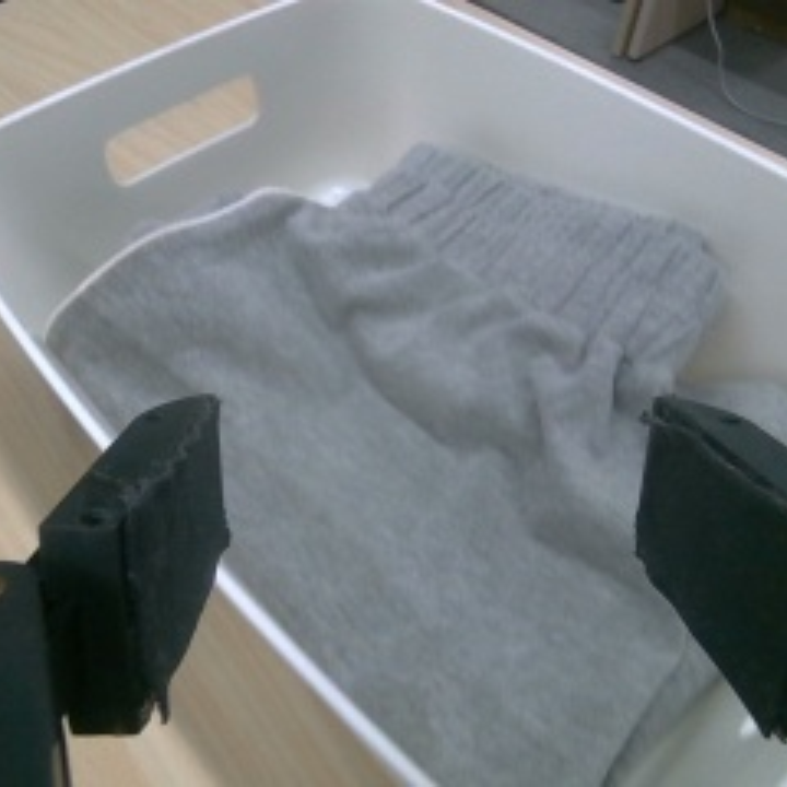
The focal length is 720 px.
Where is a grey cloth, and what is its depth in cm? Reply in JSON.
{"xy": [437, 365], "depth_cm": 25.0}
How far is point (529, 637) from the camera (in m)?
0.212
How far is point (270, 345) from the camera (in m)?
0.256
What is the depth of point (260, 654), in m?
0.228
